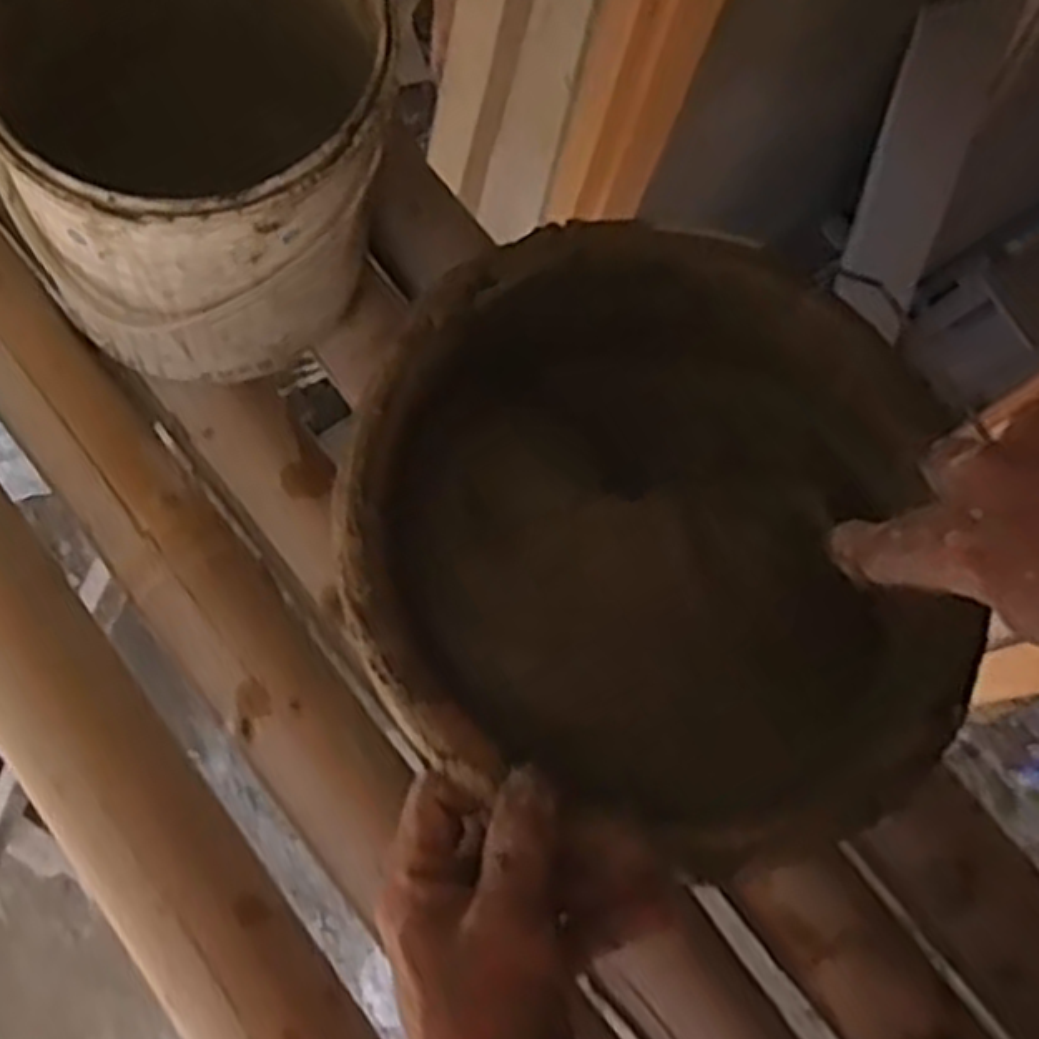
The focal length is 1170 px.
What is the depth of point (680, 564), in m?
0.441
